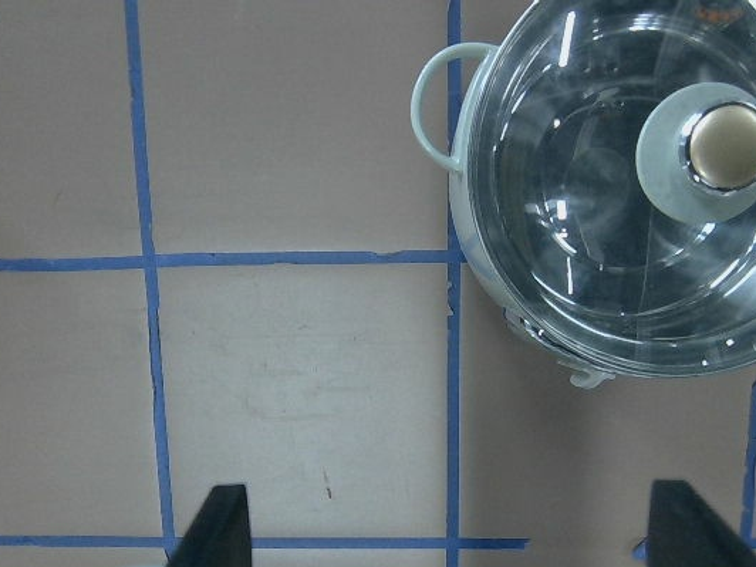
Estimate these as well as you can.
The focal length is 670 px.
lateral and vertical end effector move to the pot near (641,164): 0.107m right; 0.088m up
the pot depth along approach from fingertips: 0.203m
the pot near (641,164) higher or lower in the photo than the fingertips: higher
